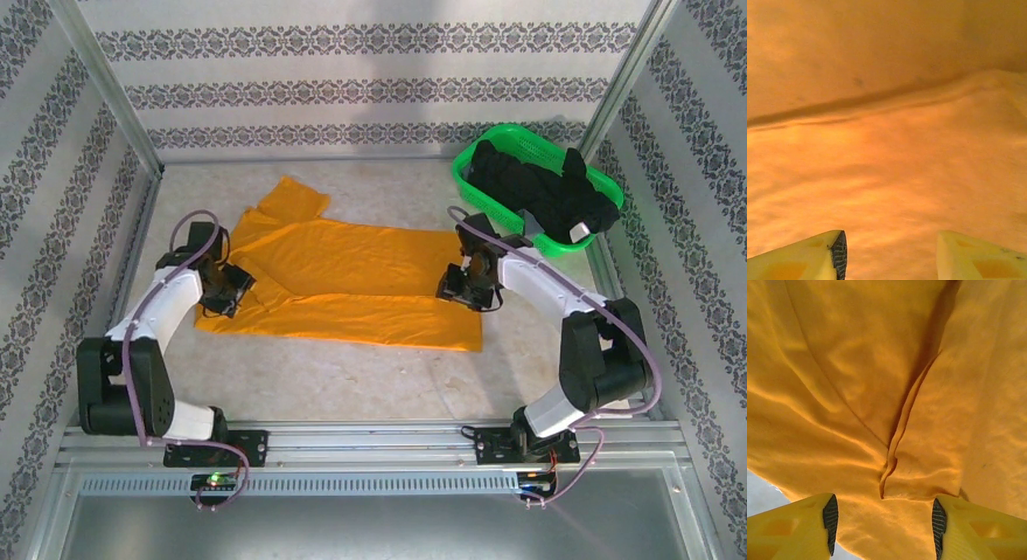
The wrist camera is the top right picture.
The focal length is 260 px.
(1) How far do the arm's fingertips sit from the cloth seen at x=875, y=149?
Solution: 0.067 m.
